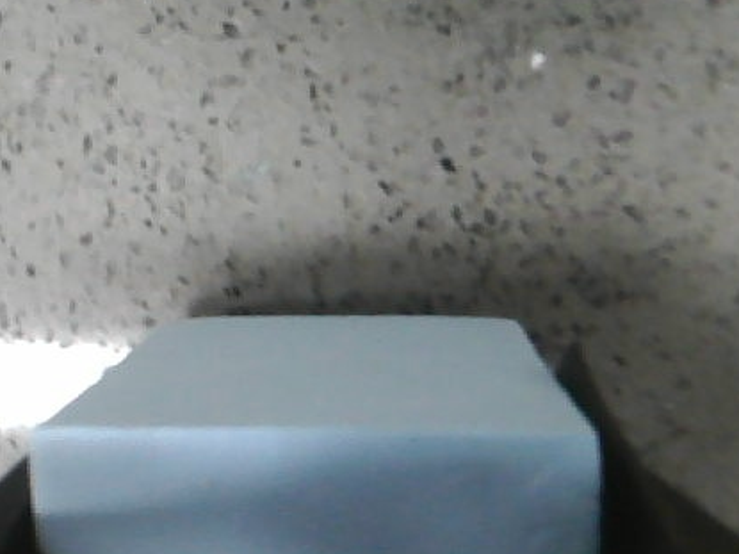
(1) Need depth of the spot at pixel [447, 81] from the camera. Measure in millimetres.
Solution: 153
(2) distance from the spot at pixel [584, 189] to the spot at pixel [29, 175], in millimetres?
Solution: 98
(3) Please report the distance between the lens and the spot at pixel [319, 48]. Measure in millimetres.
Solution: 152
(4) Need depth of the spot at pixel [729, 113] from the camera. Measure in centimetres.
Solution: 15.4
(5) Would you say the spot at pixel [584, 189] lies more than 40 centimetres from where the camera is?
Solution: no
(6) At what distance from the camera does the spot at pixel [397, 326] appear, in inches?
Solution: 5.6
